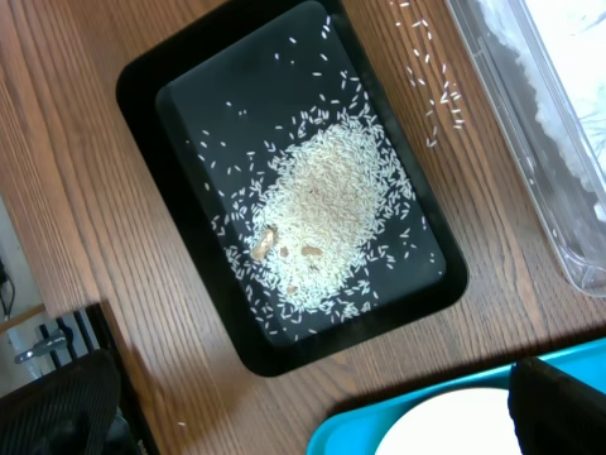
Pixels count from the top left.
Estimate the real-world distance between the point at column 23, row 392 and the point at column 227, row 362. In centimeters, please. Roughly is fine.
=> 31 centimeters.
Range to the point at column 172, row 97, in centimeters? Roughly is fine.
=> 36 centimeters.
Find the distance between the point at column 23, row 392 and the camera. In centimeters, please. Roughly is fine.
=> 7 centimeters.
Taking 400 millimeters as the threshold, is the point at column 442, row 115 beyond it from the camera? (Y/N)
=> N.
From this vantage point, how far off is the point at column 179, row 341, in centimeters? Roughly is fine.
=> 38 centimeters.
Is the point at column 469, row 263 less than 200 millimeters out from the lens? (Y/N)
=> N.
